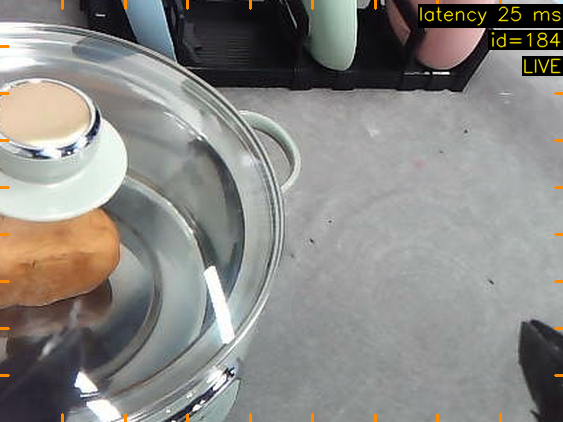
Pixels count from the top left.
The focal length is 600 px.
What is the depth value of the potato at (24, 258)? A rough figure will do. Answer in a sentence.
In camera coordinates, the potato at (24, 258) has a depth of 33 cm.
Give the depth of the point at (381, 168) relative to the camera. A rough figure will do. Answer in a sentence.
From where the picture was taken, the point at (381, 168) is about 58 cm away.
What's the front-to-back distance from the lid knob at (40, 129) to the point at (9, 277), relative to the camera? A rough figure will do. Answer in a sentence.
In this image, the point at (9, 277) is behind the lid knob at (40, 129) by roughly 7 cm.
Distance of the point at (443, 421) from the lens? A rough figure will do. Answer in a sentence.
The point at (443, 421) appears at a camera distance of 44 cm.
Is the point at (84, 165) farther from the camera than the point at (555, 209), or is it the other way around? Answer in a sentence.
Comparing the point at (84, 165) with the point at (555, 209), the object at greater depth is the point at (555, 209).
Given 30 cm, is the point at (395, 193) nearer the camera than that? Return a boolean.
False
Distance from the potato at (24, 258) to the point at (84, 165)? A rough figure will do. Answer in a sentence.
A string stretched from the point at (84, 165) to the potato at (24, 258) would measure 9 cm.
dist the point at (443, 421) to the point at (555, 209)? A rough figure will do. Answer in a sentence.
The Euclidean distance from the point at (443, 421) to the point at (555, 209) measures 28 cm.
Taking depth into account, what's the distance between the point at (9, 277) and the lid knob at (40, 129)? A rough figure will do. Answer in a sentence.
The direct distance between the point at (9, 277) and the lid knob at (40, 129) works out to 11 cm.
